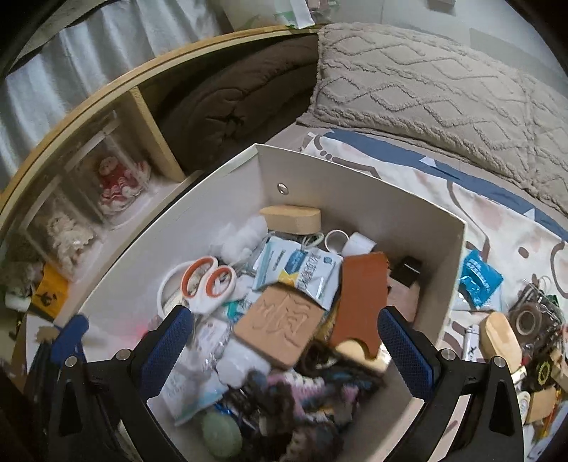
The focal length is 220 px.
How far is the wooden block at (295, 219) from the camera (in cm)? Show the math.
Physical size ≈ 7.5 cm
Edges: (262, 216), (320, 222)
Size in the image = √((320 − 262)² + (222 − 216)²) = 58 px
Depth = focal length × physical size / size in the image = 220 × 7.5 / 58 = 28.4 cm
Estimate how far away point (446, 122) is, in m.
0.35
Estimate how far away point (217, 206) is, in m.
0.26
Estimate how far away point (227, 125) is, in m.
0.38
